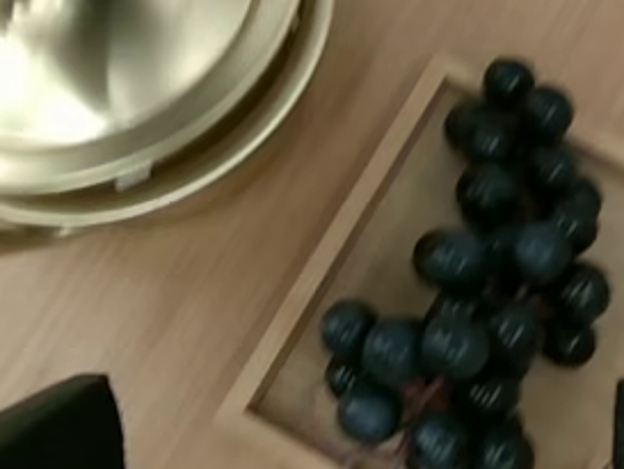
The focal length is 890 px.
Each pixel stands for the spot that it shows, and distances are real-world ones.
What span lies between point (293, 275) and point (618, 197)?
13.0cm

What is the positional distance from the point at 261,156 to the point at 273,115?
0.074 meters

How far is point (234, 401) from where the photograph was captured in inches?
12.65

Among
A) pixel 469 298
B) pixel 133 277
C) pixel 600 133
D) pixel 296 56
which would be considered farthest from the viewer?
pixel 133 277

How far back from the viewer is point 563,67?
356 mm

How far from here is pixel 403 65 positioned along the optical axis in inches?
14.50

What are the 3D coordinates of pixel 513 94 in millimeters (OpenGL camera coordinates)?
(73, 51, -313)

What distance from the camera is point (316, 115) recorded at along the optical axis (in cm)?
37.0

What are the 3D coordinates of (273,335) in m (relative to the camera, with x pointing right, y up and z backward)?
(-0.012, -0.035, -0.324)

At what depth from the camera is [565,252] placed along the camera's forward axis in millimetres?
279

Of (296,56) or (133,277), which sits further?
(133,277)

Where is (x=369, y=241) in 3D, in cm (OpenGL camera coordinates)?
(2.3, -0.2, -34.3)

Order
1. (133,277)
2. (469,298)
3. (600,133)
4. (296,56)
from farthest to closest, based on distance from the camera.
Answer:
(133,277) → (600,133) → (296,56) → (469,298)

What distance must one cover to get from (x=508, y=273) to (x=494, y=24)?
13.1 centimetres

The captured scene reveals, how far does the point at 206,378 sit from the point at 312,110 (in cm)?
11.4

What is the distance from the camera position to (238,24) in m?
0.306

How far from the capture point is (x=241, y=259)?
14.16 inches

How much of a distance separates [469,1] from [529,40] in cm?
3.1

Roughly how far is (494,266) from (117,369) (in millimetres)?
155

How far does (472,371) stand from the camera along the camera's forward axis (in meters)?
0.268

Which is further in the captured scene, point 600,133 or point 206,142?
point 600,133

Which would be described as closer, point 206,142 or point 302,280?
point 206,142

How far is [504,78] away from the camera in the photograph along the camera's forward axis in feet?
1.032
